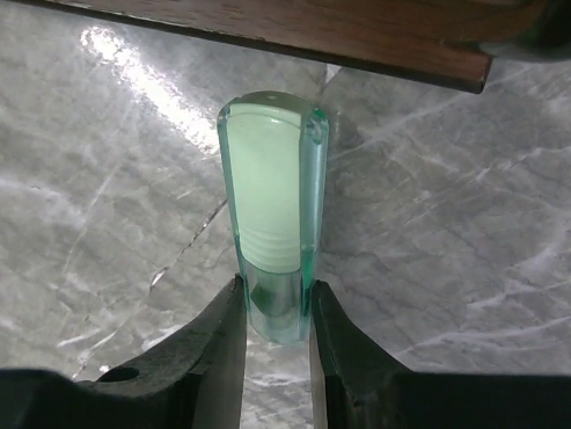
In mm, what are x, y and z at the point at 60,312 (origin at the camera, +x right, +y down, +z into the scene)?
(-94, 41, 190)

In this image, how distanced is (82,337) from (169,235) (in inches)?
2.64

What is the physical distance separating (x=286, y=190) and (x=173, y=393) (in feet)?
0.208

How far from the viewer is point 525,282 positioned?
151 mm

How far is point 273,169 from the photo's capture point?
111 millimetres

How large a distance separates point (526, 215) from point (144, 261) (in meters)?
0.135

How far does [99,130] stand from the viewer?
159 millimetres

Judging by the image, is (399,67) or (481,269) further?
(481,269)

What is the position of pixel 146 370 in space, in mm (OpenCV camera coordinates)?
(-23, 26, 76)

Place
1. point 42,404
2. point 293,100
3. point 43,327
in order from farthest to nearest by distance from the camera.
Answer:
point 43,327 > point 293,100 > point 42,404

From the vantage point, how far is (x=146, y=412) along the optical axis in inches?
1.94

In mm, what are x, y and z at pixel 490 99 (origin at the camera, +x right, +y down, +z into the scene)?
(60, -34, 134)

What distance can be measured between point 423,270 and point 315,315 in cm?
5.9

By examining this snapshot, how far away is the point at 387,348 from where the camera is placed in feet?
0.553

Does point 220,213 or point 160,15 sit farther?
point 220,213

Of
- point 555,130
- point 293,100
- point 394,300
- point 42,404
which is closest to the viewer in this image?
point 42,404

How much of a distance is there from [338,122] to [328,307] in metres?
0.060

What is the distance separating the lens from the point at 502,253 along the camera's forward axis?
0.149 metres

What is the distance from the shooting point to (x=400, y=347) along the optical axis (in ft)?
0.550

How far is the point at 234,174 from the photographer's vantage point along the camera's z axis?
0.380 feet

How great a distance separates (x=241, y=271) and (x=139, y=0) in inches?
3.15

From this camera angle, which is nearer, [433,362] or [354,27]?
[354,27]

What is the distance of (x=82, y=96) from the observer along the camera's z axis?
155mm
